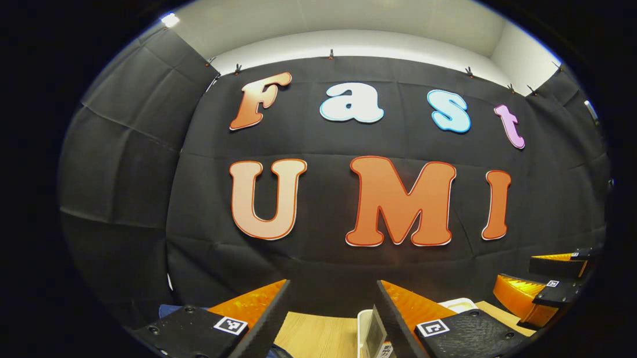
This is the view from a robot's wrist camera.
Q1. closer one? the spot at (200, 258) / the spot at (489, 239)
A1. The spot at (489, 239)

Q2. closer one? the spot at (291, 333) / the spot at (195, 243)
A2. The spot at (291, 333)

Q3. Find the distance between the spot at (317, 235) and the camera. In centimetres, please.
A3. About 57.8 cm

